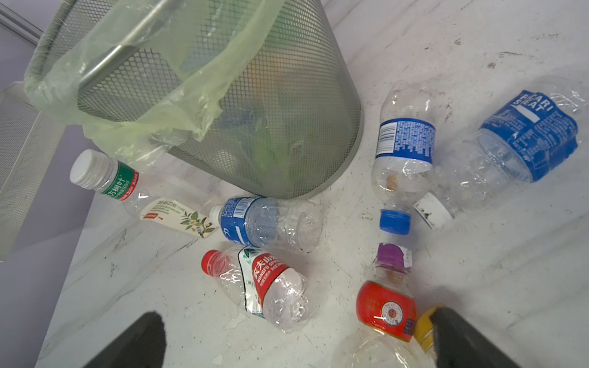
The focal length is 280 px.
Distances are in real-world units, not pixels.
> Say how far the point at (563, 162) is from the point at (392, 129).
about 15.7 cm
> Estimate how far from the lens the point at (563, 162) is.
about 26.6 cm
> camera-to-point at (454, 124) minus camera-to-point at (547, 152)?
about 9.4 cm
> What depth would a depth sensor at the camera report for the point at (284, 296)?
about 31.3 cm
